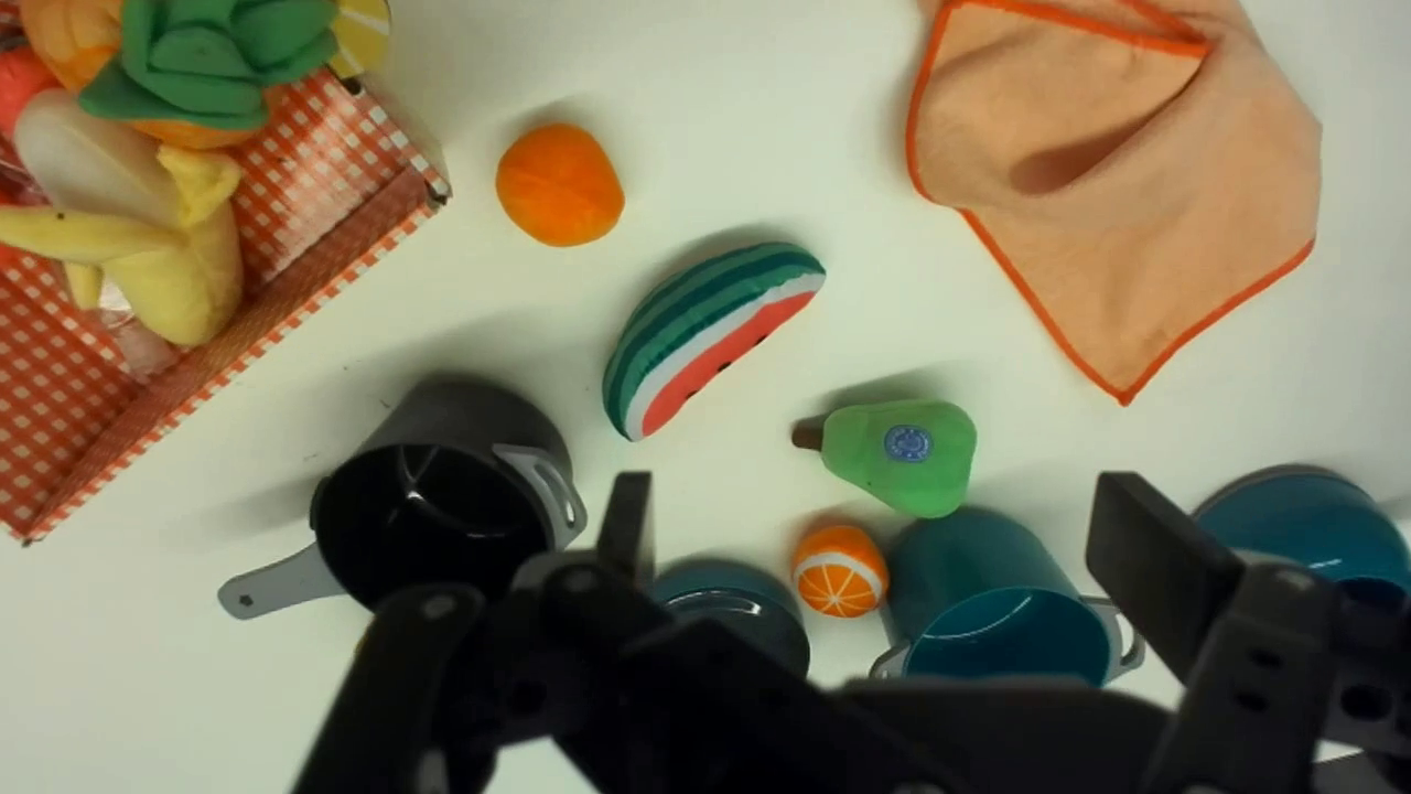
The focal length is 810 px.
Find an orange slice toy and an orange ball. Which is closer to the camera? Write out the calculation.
Orange slice toy: at (840, 573), depth ≈ 47.3 cm
Orange ball: at (560, 183), depth ≈ 35.5 cm
Depths: 35.5 < 47.3
Closer to the camera: orange ball
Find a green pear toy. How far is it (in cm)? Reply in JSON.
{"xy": [905, 453], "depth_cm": 41.5}
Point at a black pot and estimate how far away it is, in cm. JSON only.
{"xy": [473, 418], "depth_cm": 39.0}
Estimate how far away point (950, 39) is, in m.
0.36
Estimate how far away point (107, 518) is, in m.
0.47
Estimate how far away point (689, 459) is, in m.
0.47
